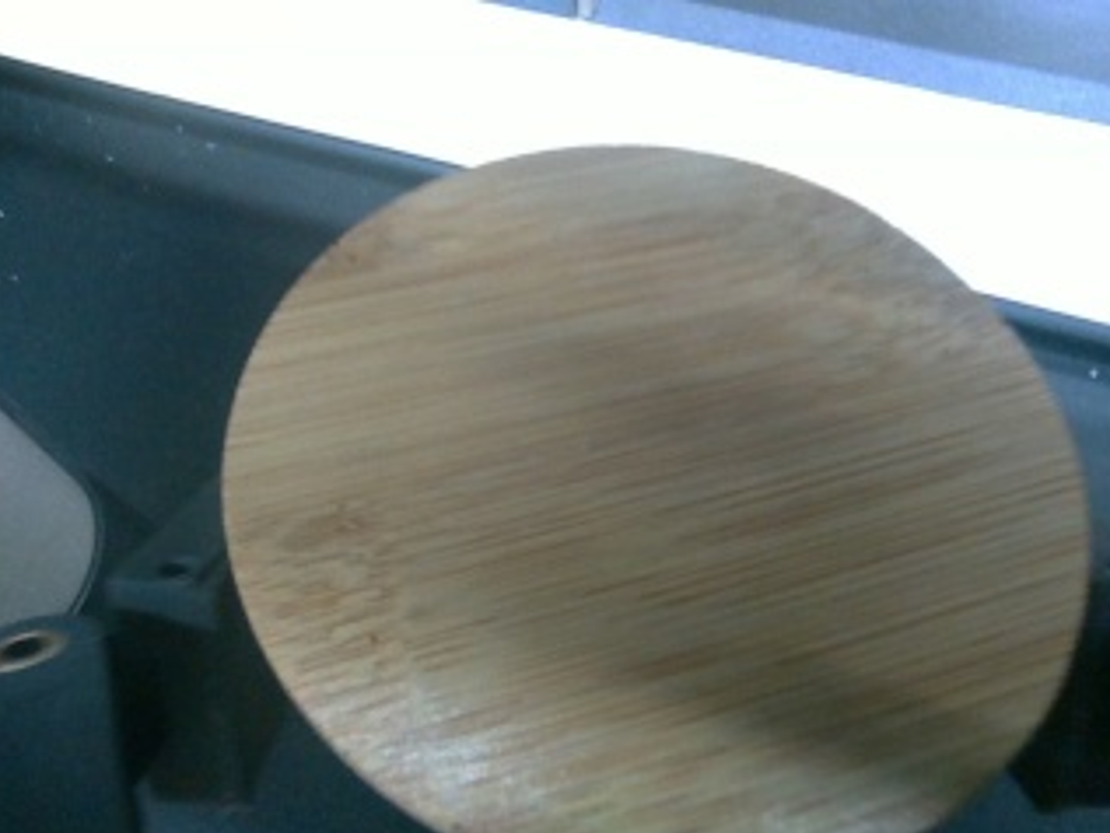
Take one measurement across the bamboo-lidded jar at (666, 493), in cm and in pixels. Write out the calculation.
True size ≈ 6.0 cm
Opposite edges: (222, 493), (1083, 493)
Apparent size = 1083 - 222 = 861 px
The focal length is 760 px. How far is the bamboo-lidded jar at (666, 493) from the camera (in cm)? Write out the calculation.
Depth = focal length * true size / apparent size = 760 * 6.0 / 861 = 5.3 cm
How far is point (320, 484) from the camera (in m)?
0.053
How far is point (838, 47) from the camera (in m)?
1.232
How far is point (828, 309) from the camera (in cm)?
6.0
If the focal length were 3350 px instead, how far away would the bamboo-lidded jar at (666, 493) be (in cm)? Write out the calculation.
Depth = focal length * true size / apparent size = 3350 * 6.0 / 861 = 23.3 cm
